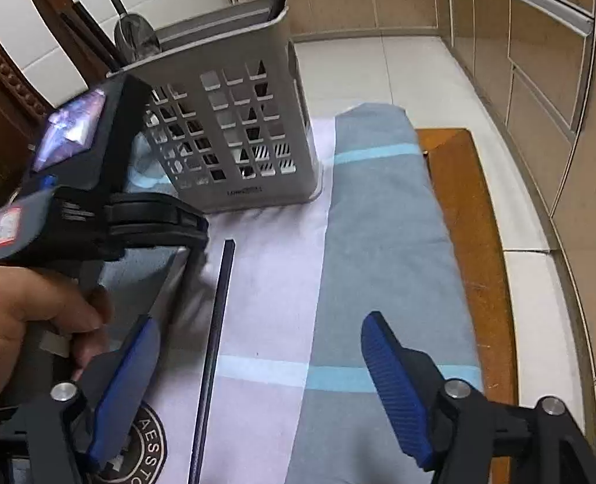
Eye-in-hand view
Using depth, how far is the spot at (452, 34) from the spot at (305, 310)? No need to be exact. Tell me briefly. Looks like 176 cm.
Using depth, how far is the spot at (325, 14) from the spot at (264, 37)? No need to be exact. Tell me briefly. Looks like 202 cm.
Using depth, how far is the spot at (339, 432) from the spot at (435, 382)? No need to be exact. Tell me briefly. Looks like 11 cm.
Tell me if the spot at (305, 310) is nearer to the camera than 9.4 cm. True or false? False.
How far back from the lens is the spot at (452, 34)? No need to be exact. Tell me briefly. It's roughly 142 cm from the lens.
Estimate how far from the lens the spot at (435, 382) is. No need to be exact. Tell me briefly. The depth is 9 cm.
